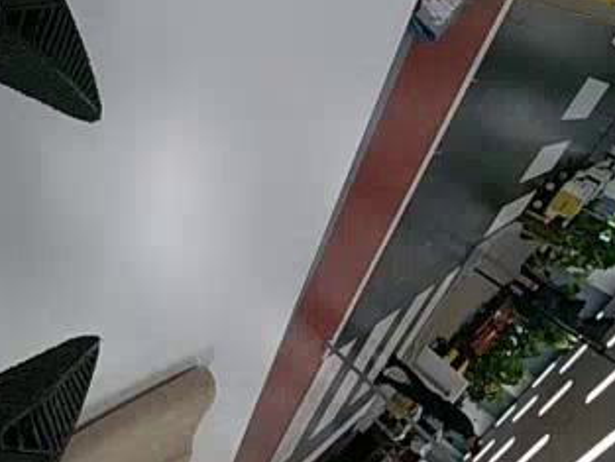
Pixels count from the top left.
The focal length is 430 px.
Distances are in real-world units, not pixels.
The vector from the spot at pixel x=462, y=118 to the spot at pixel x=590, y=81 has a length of 3.65 m.
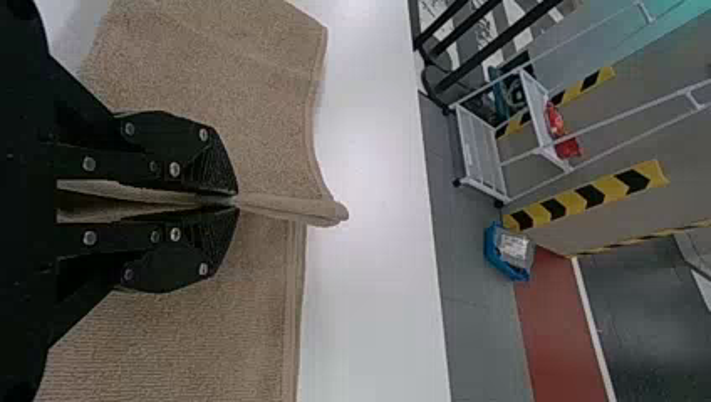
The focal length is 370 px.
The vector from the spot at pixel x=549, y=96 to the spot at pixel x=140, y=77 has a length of 2.39 m.
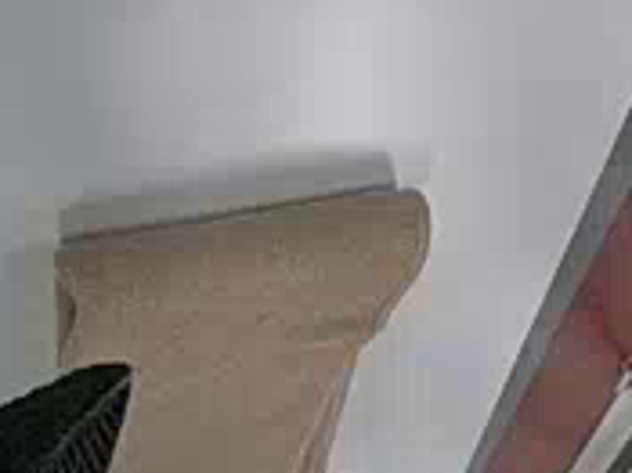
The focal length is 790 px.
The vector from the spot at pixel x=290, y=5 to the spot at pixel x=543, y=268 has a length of 0.34 m.
